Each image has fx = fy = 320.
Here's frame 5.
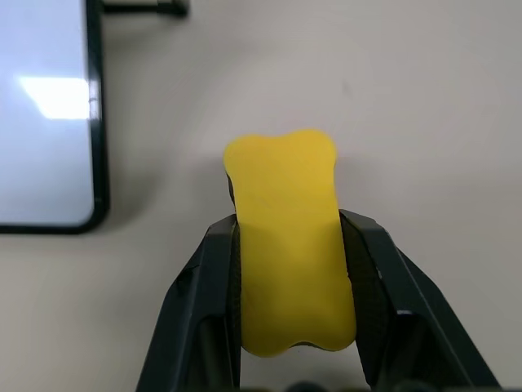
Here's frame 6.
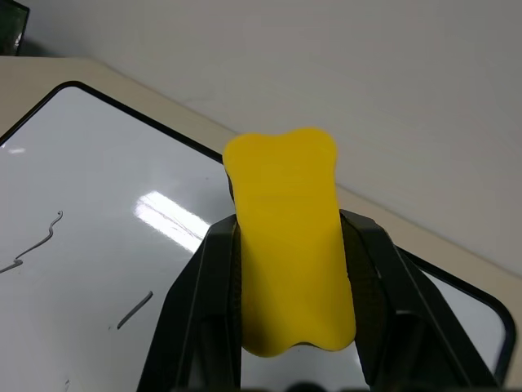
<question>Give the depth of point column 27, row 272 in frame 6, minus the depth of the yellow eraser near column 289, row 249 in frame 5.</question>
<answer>7.1 cm.</answer>
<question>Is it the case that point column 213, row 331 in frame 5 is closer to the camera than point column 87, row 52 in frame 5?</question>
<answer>Yes.</answer>
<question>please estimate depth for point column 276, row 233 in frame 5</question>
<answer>About 8.6 cm.</answer>
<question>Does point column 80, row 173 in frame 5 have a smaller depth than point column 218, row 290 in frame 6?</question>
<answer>No.</answer>
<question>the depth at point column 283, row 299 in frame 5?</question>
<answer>About 8.1 cm.</answer>
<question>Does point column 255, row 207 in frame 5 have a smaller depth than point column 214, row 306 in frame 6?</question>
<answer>No.</answer>
